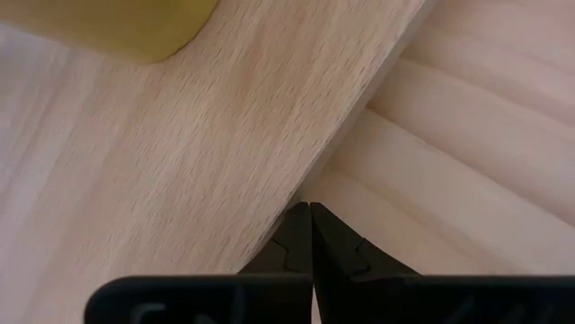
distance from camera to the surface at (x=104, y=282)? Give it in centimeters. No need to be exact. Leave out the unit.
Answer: 14
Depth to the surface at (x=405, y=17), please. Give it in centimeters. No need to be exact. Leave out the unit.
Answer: 10
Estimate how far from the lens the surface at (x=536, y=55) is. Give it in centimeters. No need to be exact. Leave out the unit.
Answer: 11
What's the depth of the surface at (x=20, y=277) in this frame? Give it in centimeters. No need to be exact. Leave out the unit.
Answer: 15
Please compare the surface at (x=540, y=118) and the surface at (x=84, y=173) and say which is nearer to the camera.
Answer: surface at (x=540, y=118)
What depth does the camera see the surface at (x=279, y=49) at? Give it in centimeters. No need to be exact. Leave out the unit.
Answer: 11
